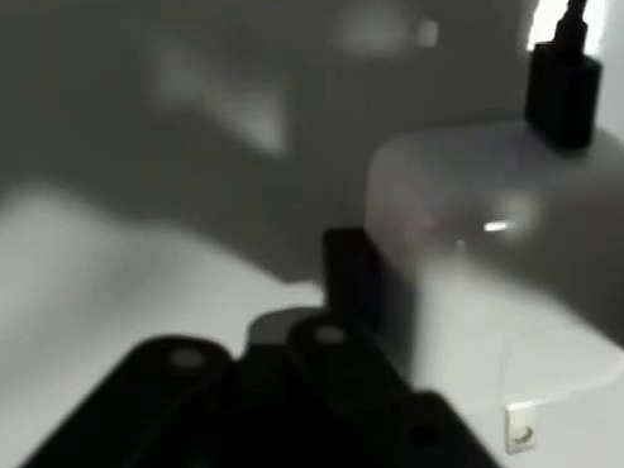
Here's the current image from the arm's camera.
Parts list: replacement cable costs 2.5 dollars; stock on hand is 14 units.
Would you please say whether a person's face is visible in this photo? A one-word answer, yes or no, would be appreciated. No
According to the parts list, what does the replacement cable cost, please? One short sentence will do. The replacement cable costs 2.5 dollars.
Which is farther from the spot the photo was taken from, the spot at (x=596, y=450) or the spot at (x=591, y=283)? The spot at (x=596, y=450).
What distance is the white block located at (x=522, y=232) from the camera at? About 14.2 centimetres.
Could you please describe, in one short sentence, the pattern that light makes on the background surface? The surface has uneven patches of bright light and dark grey shadow.
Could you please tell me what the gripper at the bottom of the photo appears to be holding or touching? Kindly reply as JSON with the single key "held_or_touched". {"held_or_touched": "a black plug-like piece at the side of the white box"}
